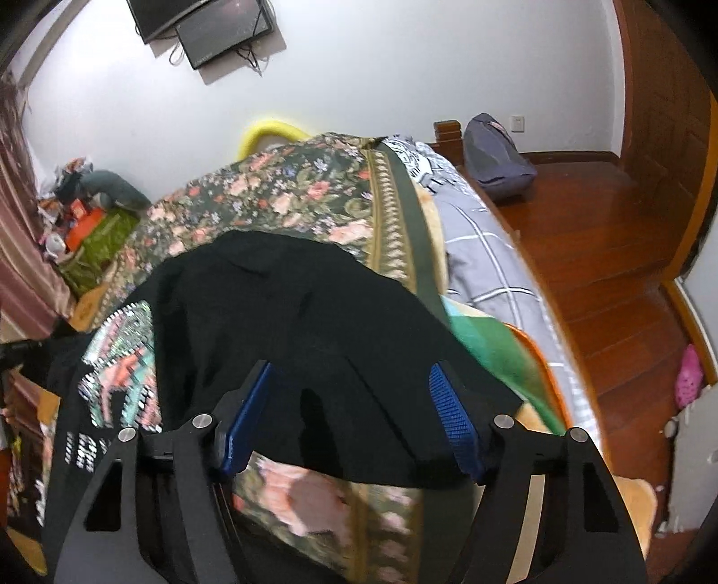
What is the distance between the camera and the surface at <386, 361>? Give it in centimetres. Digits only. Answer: 15.6
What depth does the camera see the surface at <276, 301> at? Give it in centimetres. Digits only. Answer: 20.3
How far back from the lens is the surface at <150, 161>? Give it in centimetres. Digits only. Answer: 111.7
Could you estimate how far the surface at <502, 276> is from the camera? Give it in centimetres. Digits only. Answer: 29.2
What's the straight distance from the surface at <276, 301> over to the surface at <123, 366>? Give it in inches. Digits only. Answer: 7.4
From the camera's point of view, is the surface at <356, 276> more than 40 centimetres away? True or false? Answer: False
